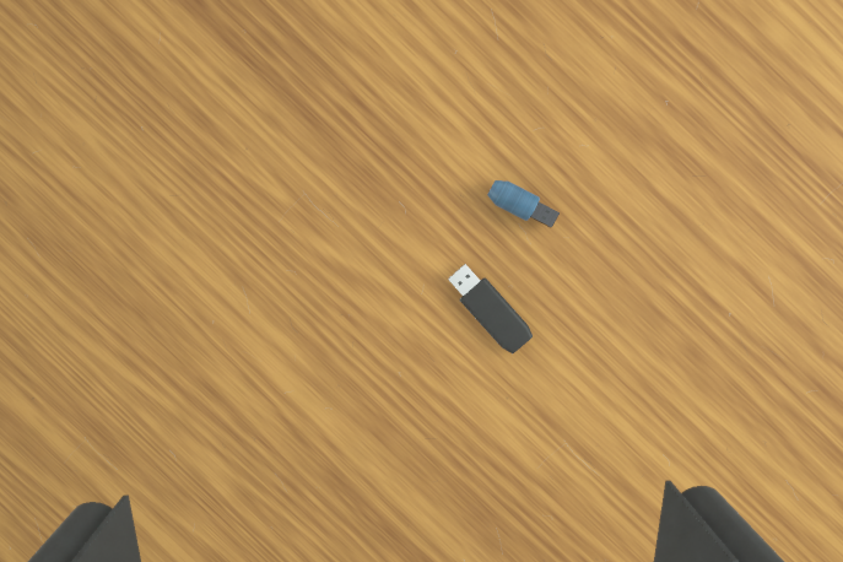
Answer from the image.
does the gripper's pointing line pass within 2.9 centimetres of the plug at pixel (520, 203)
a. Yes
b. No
b
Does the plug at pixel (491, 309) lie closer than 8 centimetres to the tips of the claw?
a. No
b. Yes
a
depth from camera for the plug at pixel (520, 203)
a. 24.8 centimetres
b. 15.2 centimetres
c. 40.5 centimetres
a
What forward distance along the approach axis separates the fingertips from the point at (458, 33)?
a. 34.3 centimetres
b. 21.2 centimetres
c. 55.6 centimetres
b
